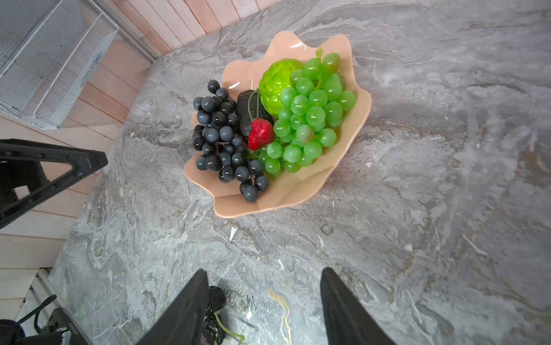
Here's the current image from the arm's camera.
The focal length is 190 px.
<question>What is the Euclidean distance between the peach fruit bowl at (286, 191) and the half-hidden avocado at (244, 110)? In centimetres, please. Reply in plain English.</question>
<answer>Close to 12.6 cm.</answer>
<question>What is the Euclidean distance between pixel (488, 304) and pixel (93, 82)? In centimetres, please. Reply in plain English.</question>
<answer>Close to 93.8 cm.</answer>
<question>What is the Euclidean distance between pixel (296, 189) and pixel (238, 13)? In centimetres, please. Reply in plain English.</question>
<answer>Close to 54.6 cm.</answer>
<question>What is the Euclidean distance between pixel (296, 290) and pixel (261, 112)? In centimetres, please. Reply in plain English.</question>
<answer>Close to 20.7 cm.</answer>
<question>What is the depth value of the peach fruit bowl at (286, 191)? In centimetres, please. Reply in plain English.</question>
<answer>I'd estimate 21.7 cm.</answer>
<question>please estimate depth for the half-hidden avocado at (244, 110)
In centimetres, please. Reply in plain English.</question>
<answer>27.2 cm.</answer>
